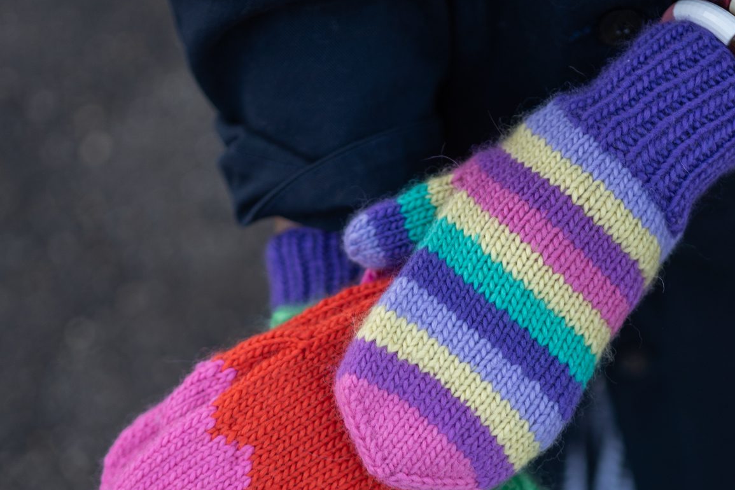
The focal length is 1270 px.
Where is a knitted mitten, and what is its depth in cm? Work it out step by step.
Pixel: (539, 265)
Edges: (370, 473), (719, 43)
Size in the image = √((719 − 370)² + (473 − 43)²) = 554 px
True size ≈ 25.0 cm
Distance = focal length × true size ÷ size in the image = 1270 × 25.0 ÷ 554 = 57.3 cm
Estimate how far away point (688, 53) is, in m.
0.575
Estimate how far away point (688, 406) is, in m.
0.834
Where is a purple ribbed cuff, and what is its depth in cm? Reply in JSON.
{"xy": [672, 114], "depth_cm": 57.3}
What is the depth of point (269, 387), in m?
0.593
